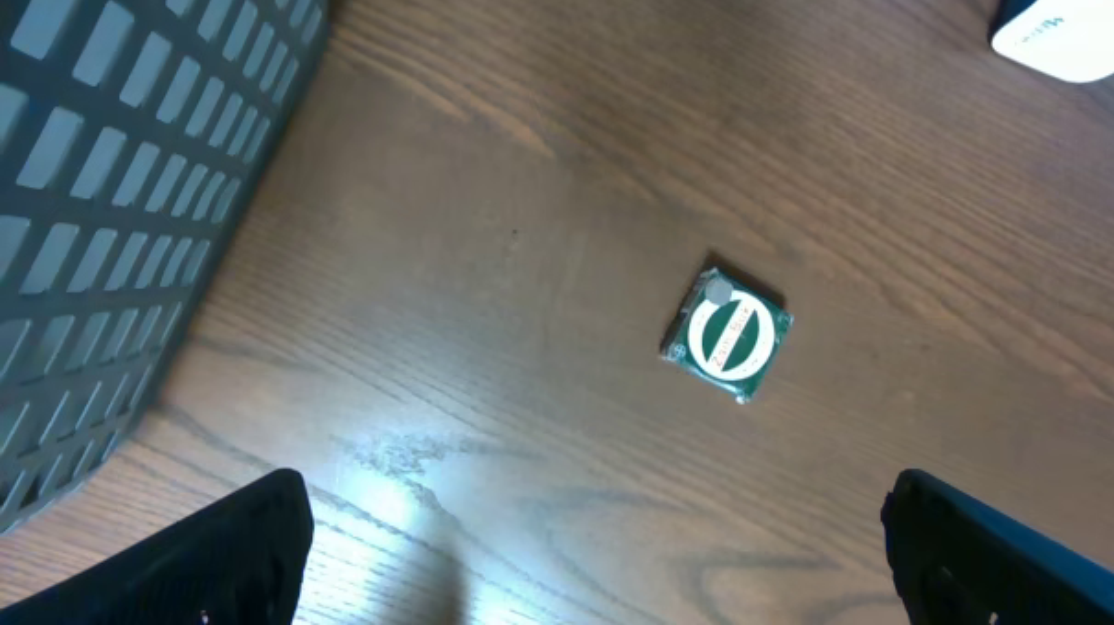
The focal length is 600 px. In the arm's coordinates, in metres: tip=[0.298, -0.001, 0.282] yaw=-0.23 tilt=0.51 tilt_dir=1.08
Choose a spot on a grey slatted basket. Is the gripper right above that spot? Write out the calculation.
Grey slatted basket: pixel (160, 54)
Going straight down, the gripper lands at: (526, 363)
Offset right in the image ≈ -0.137 m
Offset up in the image ≈ 0.123 m
Image right, in the arm's axes = (cos(yaw), sin(yaw)) = (cos(-0.23), sin(-0.23)) = (0.974, -0.228)
Image up, in the arm's axes = (-sin(yaw), cos(yaw)) = (0.228, 0.974)
Move = offset right · image right + offset up · image up = -0.137 · (0.974, -0.228) + 0.123 · (0.228, 0.974) = (-0.105, 0.151) m
New position = tip + move = (0.298, -0.001) + (-0.105, 0.151) = (0.193, 0.150) m
Distance to move = √((-0.105)² + 0.151²) = 0.184 m
Lined up (within 0.02 m)? 0.184 ≥ 0.02, so no
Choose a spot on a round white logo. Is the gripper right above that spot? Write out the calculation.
Round white logo: pixel (712, 364)
Going straight down, the gripper lands at: (526, 363)
Offset right in the image ≈ 0.116 m
Offset up in the image ≈ 0.001 m
Image right, in the arm's axes = (cos(yaw), sin(yaw)) = (cos(-0.23), sin(-0.23)) = (0.974, -0.228)
Image up, in the arm's axes = (-sin(yaw), cos(yaw)) = (0.228, 0.974)
Move = offset right · image right + offset up · image up = 0.116 · (0.974, -0.228) + 0.001 · (0.228, 0.974) = (0.113, -0.025) m
New position = tip + move = (0.298, -0.001) + (0.113, -0.025) = (0.411, -0.026) m
Distance to move = √(0.113² + (-0.025)²) = 0.116 m
Lined up (within 0.02 m)? 0.116 ≥ 0.02, so no
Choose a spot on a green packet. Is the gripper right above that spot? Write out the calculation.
Green packet: pixel (728, 329)
Going straight down, the gripper lands at: (526, 363)
Offset right in the image ≈ 0.126 m
Offset up in the image ≈ 0.023 m
Image right, in the arm's axes = (cos(yaw), sin(yaw)) = (cos(-0.23), sin(-0.23)) = (0.974, -0.228)
Image up, in the arm's axes = (-sin(yaw), cos(yaw)) = (0.228, 0.974)
Move = offset right · image right + offset up · image up = 0.126 · (0.974, -0.228) + 0.023 · (0.228, 0.974) = (0.128, -0.006) m
New position = tip + move = (0.298, -0.001) + (0.128, -0.006) = (0.426, -0.007) m
Distance to move = √(0.128² + (-0.006)²) = 0.128 m
Lined up (within 0.02 m)? 0.128 ≥ 0.02, so no
